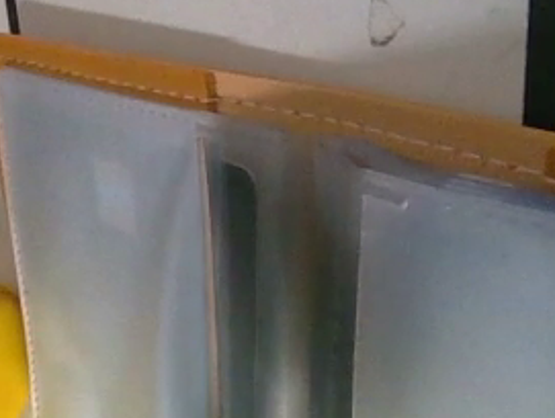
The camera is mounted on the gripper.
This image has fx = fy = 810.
> From this vantage point, how far off is the holder at column 134, row 275?
12.0 cm
> From the viewpoint of this shot, is pixel column 150, row 123 under 7.5 cm away?
Nope
> Pixel column 365, row 99 is it farther from camera than pixel column 207, row 416?
Nope
> How far is pixel column 179, row 382 from the holder at column 134, row 275?
1.7 cm
> How much is the distance from pixel column 150, row 123 to pixel column 406, row 261?
4.2 cm
